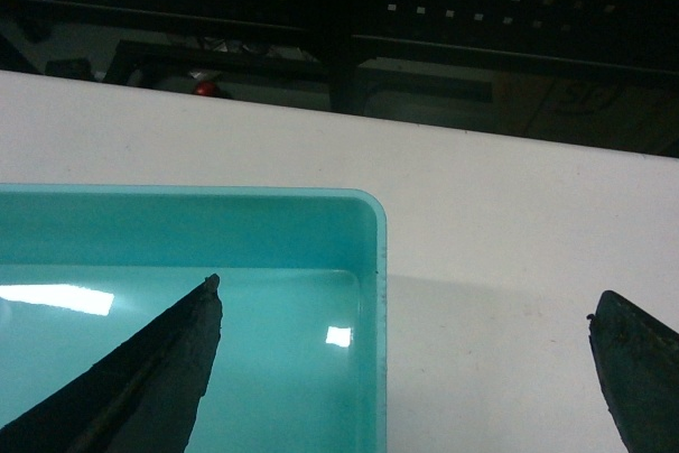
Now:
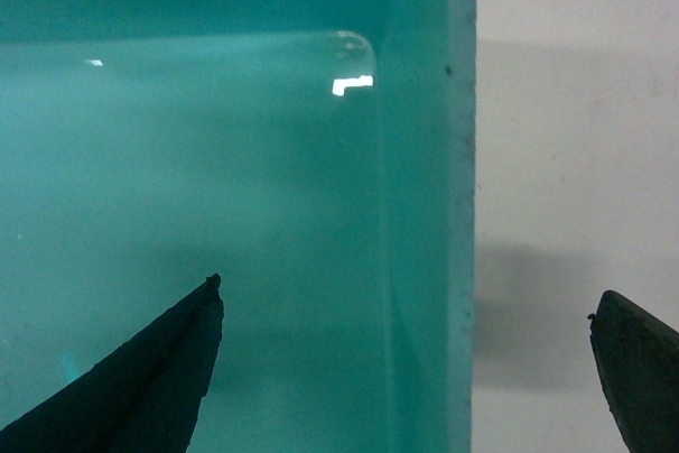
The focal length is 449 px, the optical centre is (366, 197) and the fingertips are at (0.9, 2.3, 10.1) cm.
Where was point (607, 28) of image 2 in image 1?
[493, 275]
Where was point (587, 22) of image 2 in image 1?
[482, 272]
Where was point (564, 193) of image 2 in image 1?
[478, 377]
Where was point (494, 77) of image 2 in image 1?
[430, 301]
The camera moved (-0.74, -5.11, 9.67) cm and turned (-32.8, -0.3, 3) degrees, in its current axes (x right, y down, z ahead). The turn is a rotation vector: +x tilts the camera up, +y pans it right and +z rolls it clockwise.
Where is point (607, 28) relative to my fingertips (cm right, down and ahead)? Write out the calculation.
In image 1: (493, 275)
Lens distortion: small
Without the rotation = (493, 275) rotated by (32.8, 0.3, -3) degrees = (502, -1)
Parallax in x = 502 − 607 = -105 px
Pixels from centre = 502 − 366 = 136 px
Depth = (focal length × move right − pixels from centre × move ahead) ÷ parallax = (449 × (-0.74) − 136 × 9.67) ÷ (-105) = (-332.26 − 1315.12) ÷ (-105) = -1647.38 ÷ (-105) = 15.7 cm
Right of the camera = (x − centre x) × depth ÷ focal length = (607 − 366) × 15.7 ÷ 449 = 8.4 cm
Down from the camera = (y − centre y) × depth ÷ focal length = (28 − 197) × 15.7 ÷ 449 = -5.9 cm
From the fingertips = (right, down, depth) − fingertips = (8.4, -5.9, 15.7) − (0.9, 2.3, 10.1) = (7.5, -8.2, 5.6) cm
If I closed now, would that point be between the fingertips? no
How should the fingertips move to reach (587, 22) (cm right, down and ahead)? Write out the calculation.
In image 1: (482, 272)
Lens distortion: small
Without the rotation = (482, 272) rotated by (32.8, 0.3, -3) degrees = (491, -4)
Parallax in x = 491 − 587 = -96 px
Pixels from centre = 491 − 366 = 125 px
Depth = (focal length × move right − pixels from centre × move ahead) ÷ parallax = (449 × (-0.74) − 125 × 9.67) ÷ (-96) = (-332.26 − 1208.75) ÷ (-96) = -1541.01 ÷ (-96) = 16.1 cm
Right of the camera = (x − centre x) × depth ÷ focal length = (587 − 366) × 16.1 ÷ 449 = 7.9 cm
Down from the camera = (y − centre y) × depth ÷ focal length = (22 − 197) × 16.1 ÷ 449 = -6.3 cm
From the fingertips = (right, down, depth) − fingertips = (7.9, -6.3, 16.1) − (0.9, 2.3, 10.1) = (7.0, -8.6, 6.0) cm
If I closed now, would that point be between the fingertips? no
